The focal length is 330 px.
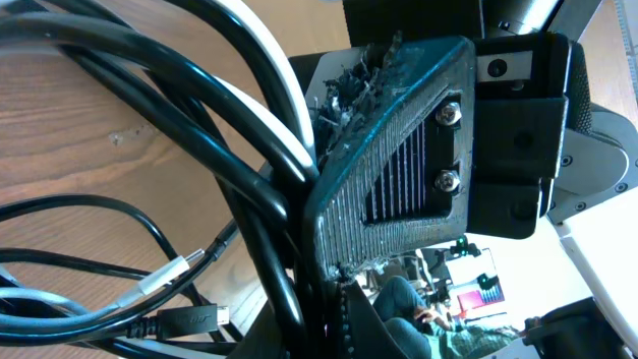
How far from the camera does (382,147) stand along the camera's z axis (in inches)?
2.91

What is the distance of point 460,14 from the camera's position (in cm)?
11.7

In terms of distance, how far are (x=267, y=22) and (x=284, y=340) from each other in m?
0.886

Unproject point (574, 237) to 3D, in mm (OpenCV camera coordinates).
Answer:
(166, 38, 212)

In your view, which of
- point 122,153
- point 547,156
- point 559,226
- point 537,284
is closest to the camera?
point 547,156

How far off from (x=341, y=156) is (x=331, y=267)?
0.076 feet

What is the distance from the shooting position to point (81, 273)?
0.988 feet

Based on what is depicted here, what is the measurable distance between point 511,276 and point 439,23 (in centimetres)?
295.3

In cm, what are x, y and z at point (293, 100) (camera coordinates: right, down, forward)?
(-0.5, -1.7, 7.2)

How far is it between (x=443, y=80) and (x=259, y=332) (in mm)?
73

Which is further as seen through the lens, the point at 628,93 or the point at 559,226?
the point at 628,93

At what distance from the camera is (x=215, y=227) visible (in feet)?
1.641

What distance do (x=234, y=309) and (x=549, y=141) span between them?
46.3cm

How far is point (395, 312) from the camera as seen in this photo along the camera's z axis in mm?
1849

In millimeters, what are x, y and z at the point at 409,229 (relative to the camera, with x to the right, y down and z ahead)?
(24, 13, 88)

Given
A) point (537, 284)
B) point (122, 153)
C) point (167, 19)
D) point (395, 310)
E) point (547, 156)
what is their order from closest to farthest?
point (547, 156), point (122, 153), point (167, 19), point (395, 310), point (537, 284)

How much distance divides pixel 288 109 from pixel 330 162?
0.57 inches

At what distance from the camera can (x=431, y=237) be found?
9.7cm

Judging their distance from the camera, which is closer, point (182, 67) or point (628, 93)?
point (182, 67)

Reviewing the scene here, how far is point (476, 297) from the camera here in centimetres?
255.1

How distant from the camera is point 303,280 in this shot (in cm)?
7.1

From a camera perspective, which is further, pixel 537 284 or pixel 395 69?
pixel 537 284

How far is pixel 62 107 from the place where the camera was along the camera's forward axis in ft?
1.111
